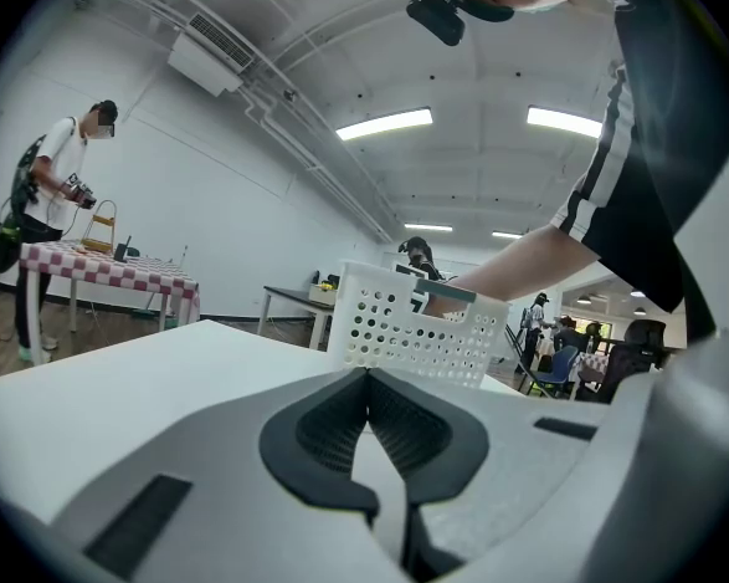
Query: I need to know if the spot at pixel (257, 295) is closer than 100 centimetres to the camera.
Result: nope
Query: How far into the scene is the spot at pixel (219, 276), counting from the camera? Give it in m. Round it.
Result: About 2.24 metres from the camera.
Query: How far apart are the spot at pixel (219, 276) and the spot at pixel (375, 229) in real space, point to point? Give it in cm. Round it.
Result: Around 378 centimetres.
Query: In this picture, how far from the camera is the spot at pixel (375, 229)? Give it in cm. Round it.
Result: Looks like 483 centimetres.
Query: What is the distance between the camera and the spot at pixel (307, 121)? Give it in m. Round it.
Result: Roughly 2.06 metres from the viewpoint.
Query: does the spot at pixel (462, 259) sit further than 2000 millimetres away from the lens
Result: yep
